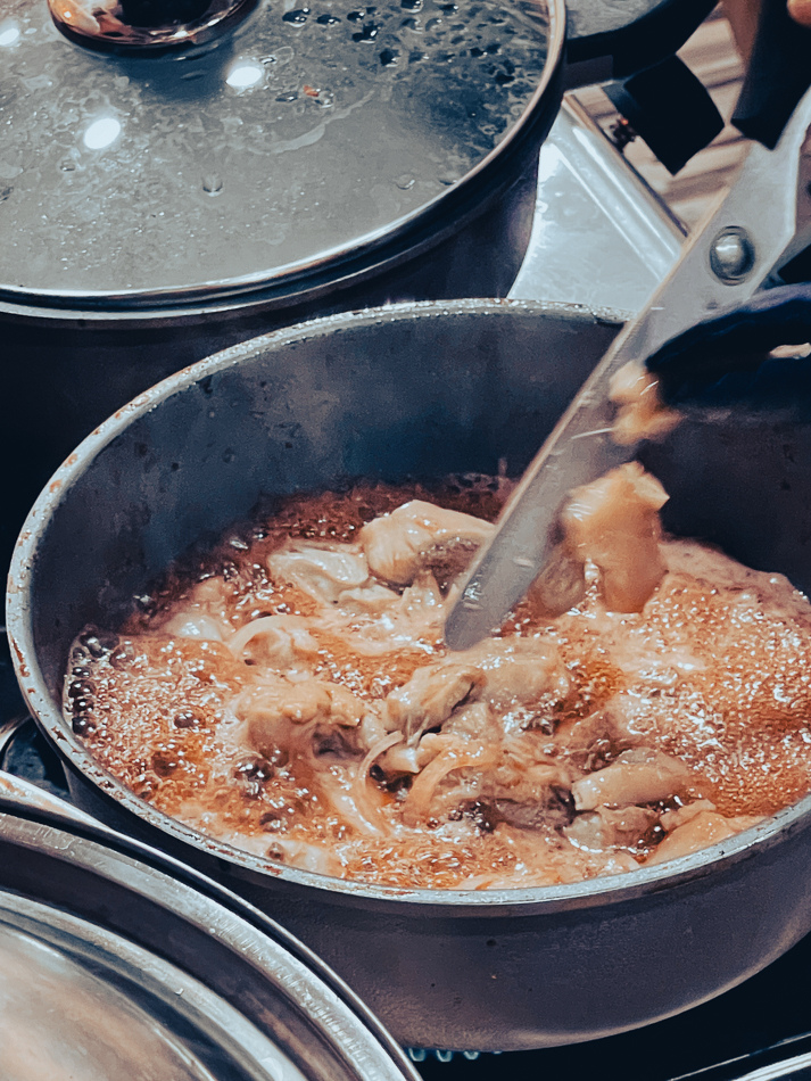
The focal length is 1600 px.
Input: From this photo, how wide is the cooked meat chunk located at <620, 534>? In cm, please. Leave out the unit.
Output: 2.6
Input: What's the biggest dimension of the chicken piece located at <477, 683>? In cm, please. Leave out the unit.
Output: 5.0
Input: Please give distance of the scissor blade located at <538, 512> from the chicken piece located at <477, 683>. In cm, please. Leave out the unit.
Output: 5.0
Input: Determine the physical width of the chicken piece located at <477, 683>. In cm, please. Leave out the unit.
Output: 2.5
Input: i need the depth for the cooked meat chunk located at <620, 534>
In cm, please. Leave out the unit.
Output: 45.6
